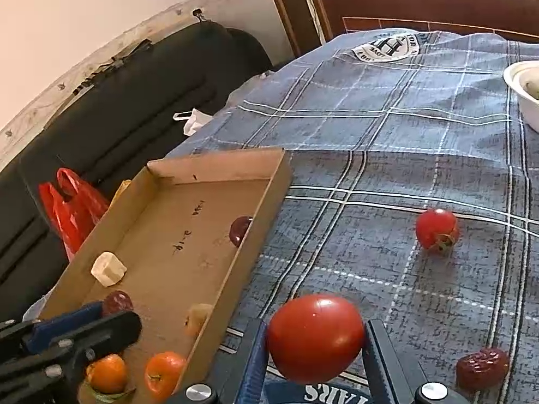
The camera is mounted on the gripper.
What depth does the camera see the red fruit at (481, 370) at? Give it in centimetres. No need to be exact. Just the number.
16

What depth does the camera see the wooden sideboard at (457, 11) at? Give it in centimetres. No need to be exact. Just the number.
64

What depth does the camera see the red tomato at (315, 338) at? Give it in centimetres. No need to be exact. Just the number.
11

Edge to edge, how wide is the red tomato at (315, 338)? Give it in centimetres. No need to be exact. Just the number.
3

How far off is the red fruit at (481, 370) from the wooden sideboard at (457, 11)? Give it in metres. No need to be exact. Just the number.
0.86

